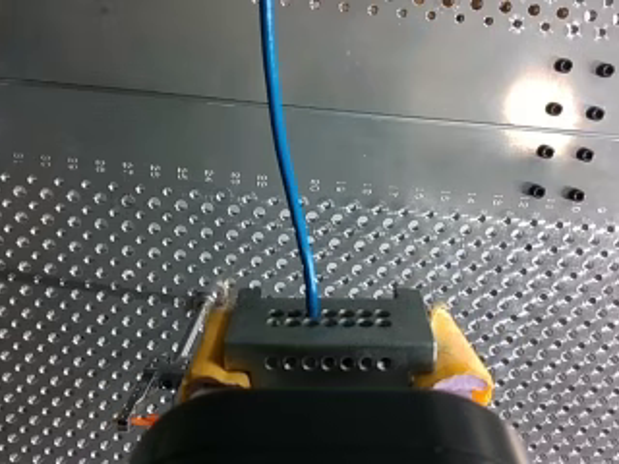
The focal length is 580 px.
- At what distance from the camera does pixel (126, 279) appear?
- Roughly 46.4 centimetres
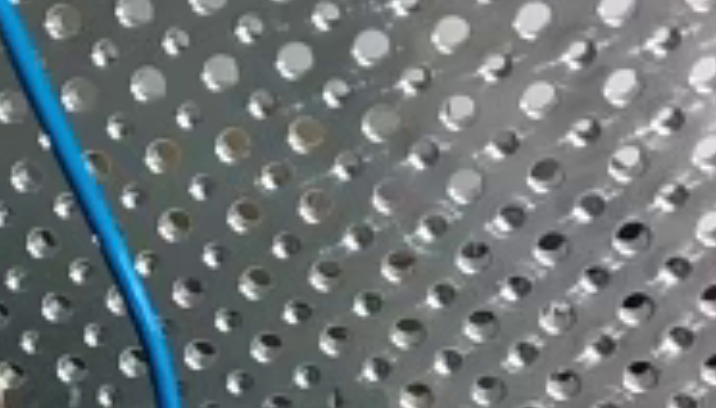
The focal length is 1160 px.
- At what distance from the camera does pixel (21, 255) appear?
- Roughly 32.7 centimetres
